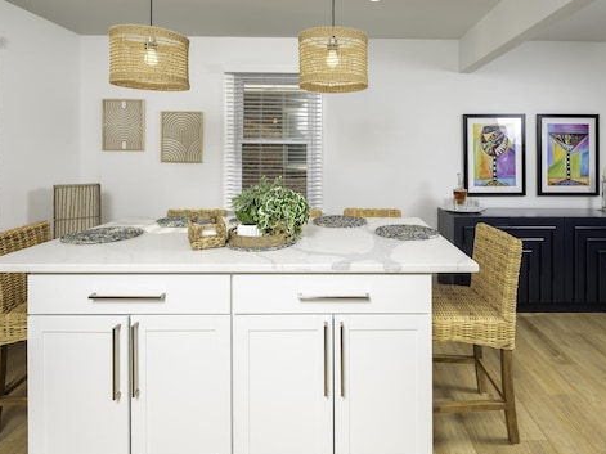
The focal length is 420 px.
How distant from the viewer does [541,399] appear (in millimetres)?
2367

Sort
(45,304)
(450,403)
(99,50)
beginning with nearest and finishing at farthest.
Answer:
(45,304) → (450,403) → (99,50)

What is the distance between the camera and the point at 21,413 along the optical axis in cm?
210

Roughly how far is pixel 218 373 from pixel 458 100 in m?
3.53

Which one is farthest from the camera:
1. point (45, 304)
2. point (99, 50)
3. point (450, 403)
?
point (99, 50)

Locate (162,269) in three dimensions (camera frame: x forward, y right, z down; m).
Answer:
(1.51, -0.52, 0.15)

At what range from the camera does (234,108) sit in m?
3.96

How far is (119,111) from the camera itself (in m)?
3.88

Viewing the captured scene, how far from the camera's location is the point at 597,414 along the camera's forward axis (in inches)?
87.8

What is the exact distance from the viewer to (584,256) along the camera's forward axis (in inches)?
145

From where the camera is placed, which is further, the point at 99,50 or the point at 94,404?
the point at 99,50

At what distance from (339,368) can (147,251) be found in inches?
35.8

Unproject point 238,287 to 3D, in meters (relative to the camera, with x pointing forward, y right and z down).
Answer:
(1.57, -0.24, 0.23)

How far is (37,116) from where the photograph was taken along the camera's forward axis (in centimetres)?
334

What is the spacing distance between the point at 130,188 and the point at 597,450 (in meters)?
3.86

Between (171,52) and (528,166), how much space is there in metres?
3.52

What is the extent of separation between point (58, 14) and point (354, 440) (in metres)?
3.74

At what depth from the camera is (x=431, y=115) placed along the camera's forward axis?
4053 millimetres

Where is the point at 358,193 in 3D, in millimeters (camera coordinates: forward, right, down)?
(4087, 531, -328)

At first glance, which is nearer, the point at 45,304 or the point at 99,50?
the point at 45,304

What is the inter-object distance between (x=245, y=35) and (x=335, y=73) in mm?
2164

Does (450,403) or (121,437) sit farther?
(450,403)

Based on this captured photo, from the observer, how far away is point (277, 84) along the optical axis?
13.0 feet
